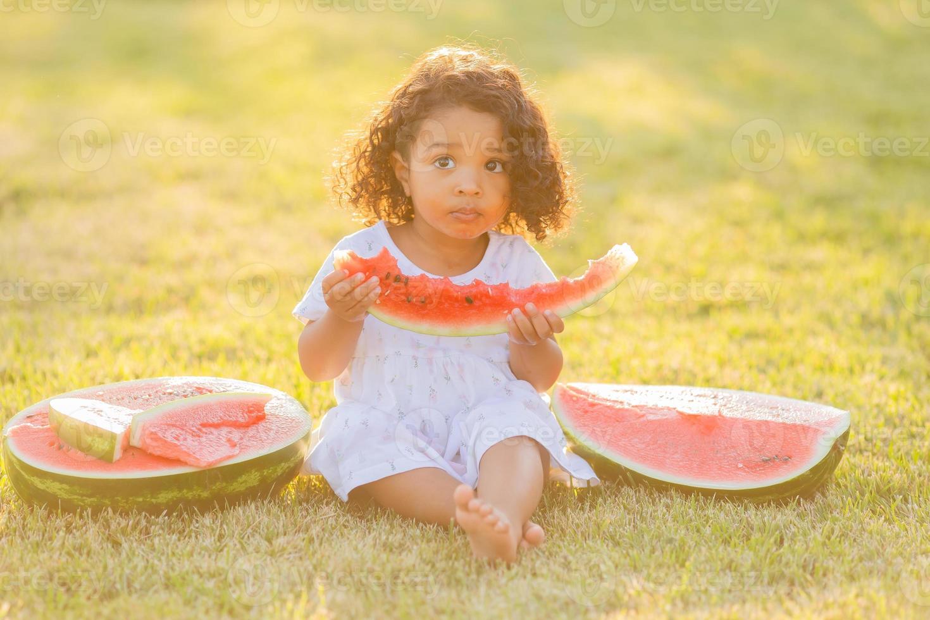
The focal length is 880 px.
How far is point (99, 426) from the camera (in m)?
3.082
